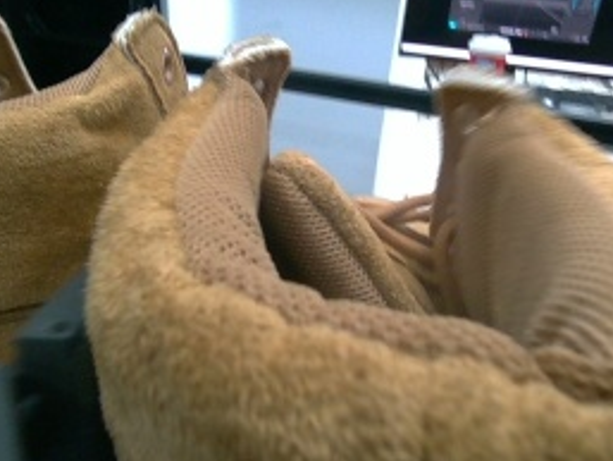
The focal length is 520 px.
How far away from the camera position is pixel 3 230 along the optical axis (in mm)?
108

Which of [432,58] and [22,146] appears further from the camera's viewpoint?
[432,58]

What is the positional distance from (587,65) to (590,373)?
5.088 feet

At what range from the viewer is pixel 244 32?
1.55 metres

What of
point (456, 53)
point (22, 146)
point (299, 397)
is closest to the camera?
point (299, 397)

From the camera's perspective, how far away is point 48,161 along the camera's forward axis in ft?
0.36

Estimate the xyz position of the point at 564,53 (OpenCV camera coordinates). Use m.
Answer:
(0.685, -0.470, 1.356)

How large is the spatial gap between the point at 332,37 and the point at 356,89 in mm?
621

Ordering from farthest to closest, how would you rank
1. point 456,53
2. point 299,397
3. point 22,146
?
point 456,53
point 22,146
point 299,397

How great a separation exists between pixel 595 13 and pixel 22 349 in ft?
5.13

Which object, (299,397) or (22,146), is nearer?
(299,397)

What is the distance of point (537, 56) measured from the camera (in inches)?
53.96

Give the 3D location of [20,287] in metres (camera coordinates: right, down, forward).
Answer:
(-0.063, 0.013, 0.116)

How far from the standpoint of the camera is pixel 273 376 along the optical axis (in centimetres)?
5.6

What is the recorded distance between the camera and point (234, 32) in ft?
5.12

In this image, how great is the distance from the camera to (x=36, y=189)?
0.11 meters

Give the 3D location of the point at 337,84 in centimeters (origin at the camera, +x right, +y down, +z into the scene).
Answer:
(5.8, -26.9, 95.8)

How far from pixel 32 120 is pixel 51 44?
4.250ft

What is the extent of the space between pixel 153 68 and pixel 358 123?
1.46 meters

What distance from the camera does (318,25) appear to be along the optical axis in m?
1.49

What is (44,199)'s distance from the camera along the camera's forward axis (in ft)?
0.37

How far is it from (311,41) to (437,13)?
36.5 centimetres
